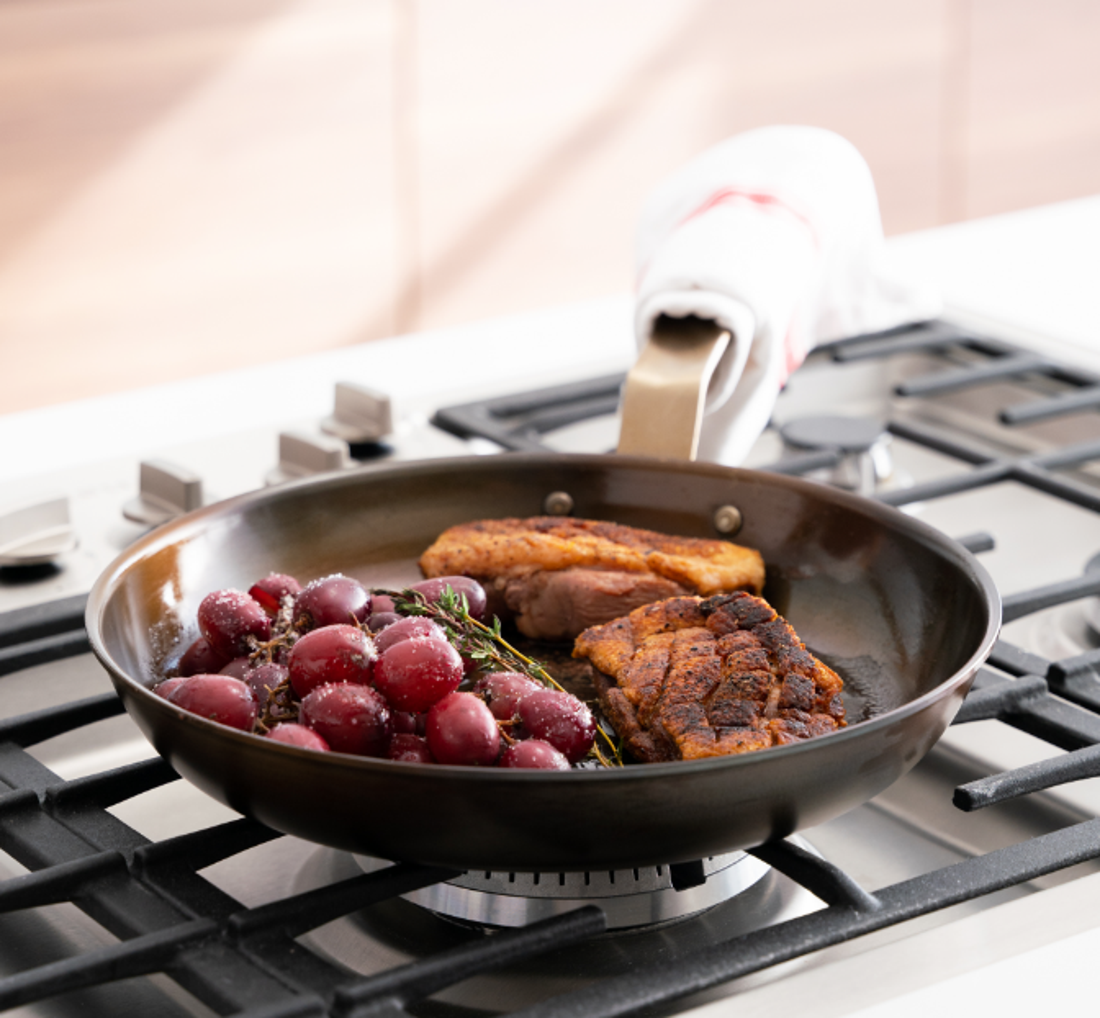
### Check whether the distance from the camera to point [105, 516] is below 40 cm.
No.

### What depth does the camera see point [108, 750] at?
75.4 cm.

### Does the white towel with red stripe located at [770, 267] fall at a range of less than 50 cm from the camera?
No.

### How far does the camera sit from the browned chicken breast located at [585, 568]?
77.5 cm.

### How far is the white towel with red stripe located at [770, 267] to point [105, 516]?
25.9 cm.

